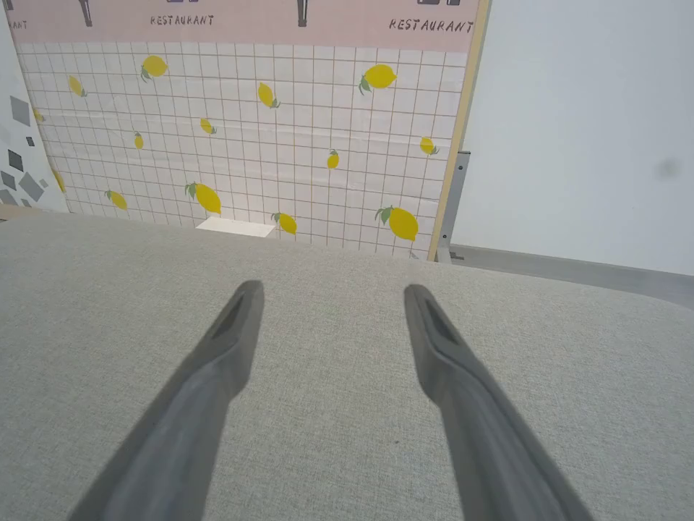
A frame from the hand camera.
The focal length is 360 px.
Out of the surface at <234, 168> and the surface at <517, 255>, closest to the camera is the surface at <234, 168>.
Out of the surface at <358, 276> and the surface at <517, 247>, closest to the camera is the surface at <358, 276>.
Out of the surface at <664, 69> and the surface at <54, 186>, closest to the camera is the surface at <664, 69>.
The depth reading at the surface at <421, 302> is 9.8 cm.
